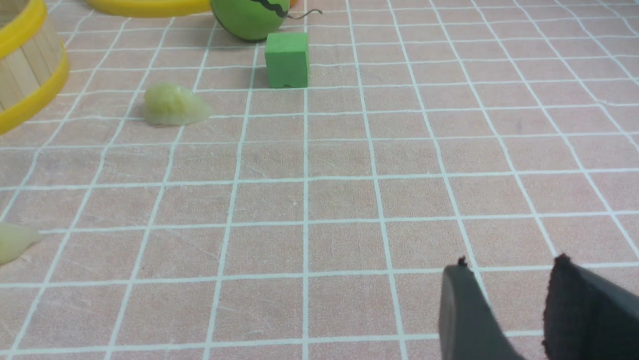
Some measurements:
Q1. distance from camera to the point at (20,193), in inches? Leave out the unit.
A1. 12.9

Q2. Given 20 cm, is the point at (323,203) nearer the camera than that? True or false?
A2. False

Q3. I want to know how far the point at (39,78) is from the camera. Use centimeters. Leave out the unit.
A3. 39.8

